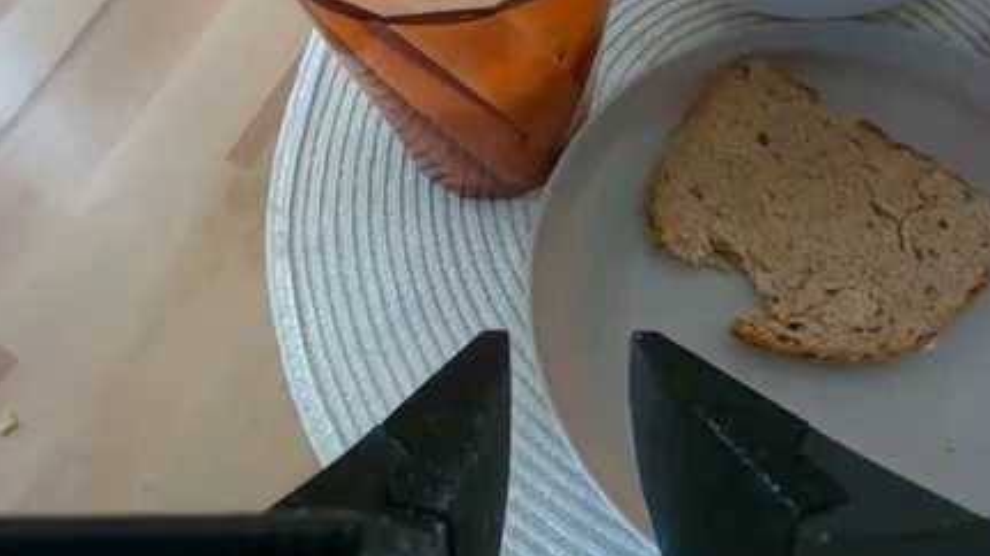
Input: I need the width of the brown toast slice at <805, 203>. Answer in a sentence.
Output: From the image, the width of the brown toast slice at <805, 203> is estimated at 10 cm.
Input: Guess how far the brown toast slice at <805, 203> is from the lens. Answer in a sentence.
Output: The camera is separated from the brown toast slice at <805, 203> by 23 cm.
